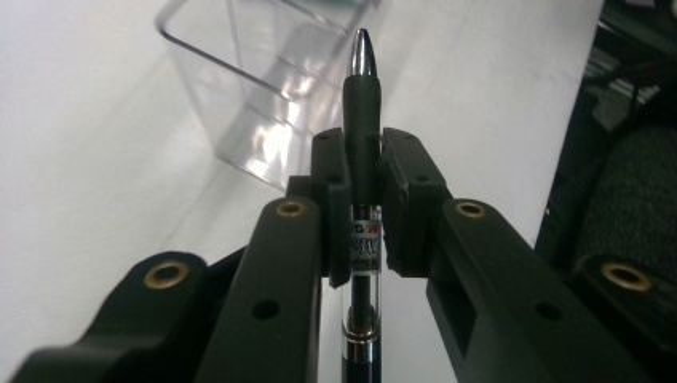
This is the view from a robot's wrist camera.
From the black pen at (364, 120), how far is point (328, 348)?
5.4 in.
please estimate depth for the black pen at (364, 120)
4.0 in.
What is the Euclidean distance between point (91, 224) and point (205, 69)?
5.0 in.
Please compare point (91, 224) and point (205, 69) and say which is nearer to the camera.
Point (205, 69).
